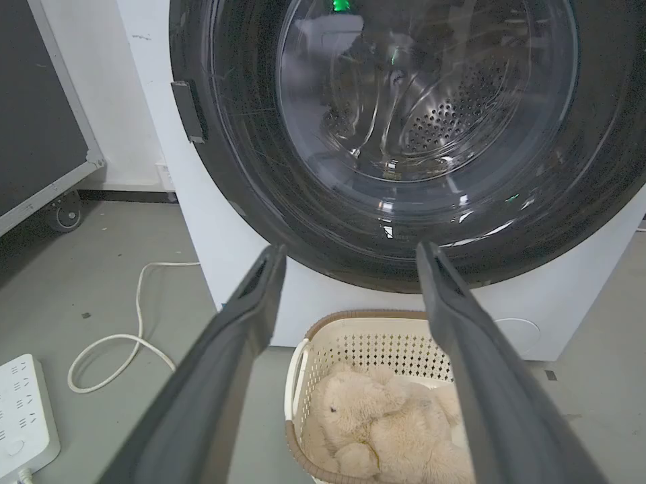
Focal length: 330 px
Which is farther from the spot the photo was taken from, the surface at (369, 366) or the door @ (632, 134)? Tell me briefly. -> The surface at (369, 366), I'd say.
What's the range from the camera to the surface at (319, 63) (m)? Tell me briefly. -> Approximately 0.351 meters.
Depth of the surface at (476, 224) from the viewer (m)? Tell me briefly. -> Maybe 0.380 meters.
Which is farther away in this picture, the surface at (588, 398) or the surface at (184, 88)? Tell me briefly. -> The surface at (588, 398), it's more distant.
